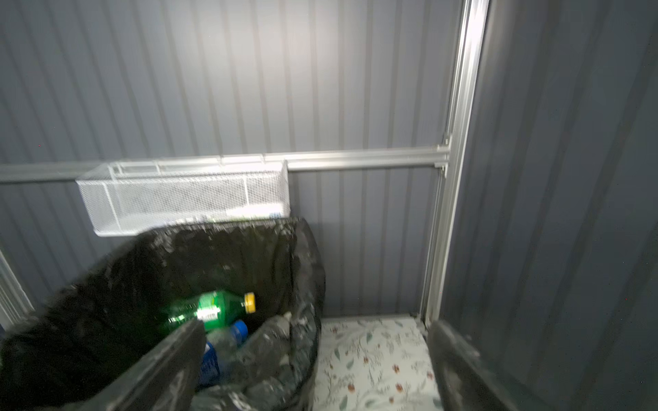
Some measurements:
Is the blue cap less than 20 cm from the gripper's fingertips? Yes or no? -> no
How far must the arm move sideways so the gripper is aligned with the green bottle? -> left by 17.3 cm
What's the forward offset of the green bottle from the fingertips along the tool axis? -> 22.6 cm
